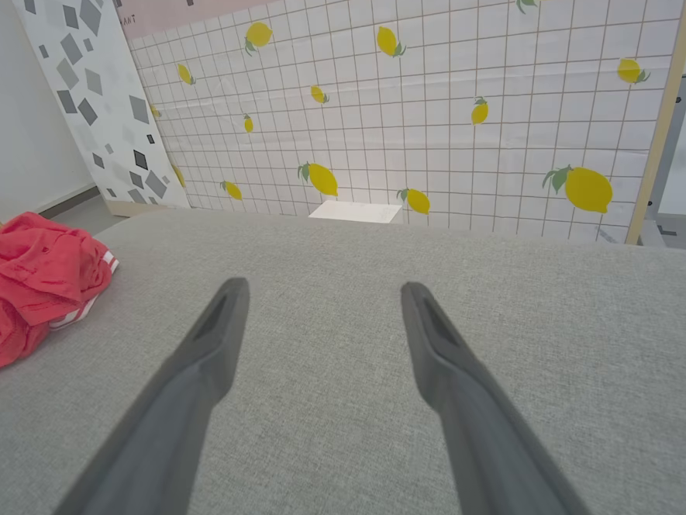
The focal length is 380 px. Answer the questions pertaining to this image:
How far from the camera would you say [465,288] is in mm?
302

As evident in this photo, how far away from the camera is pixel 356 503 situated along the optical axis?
17.9 centimetres

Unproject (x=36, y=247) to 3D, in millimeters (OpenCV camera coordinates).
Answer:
(-268, -9, 310)

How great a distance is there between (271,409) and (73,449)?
128 millimetres

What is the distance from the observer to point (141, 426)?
6.0 cm

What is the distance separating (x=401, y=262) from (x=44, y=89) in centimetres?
211.4

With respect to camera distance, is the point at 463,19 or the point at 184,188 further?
the point at 184,188

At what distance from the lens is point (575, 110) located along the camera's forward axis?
2.323 ft

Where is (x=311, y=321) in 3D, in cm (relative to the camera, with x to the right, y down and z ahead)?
(-2.4, 4.8, 28.8)

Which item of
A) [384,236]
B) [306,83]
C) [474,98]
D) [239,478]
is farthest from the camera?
[306,83]

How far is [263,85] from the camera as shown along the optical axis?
95.0 cm

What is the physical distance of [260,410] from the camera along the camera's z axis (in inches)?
8.92

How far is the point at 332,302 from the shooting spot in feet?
1.004

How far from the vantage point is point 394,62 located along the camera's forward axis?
793 mm

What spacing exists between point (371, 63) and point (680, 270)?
69.0cm

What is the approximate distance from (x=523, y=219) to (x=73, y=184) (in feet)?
6.792

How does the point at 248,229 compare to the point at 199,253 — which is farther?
the point at 248,229

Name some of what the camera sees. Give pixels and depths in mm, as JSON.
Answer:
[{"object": "garment", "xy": [0, 310], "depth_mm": 287}]
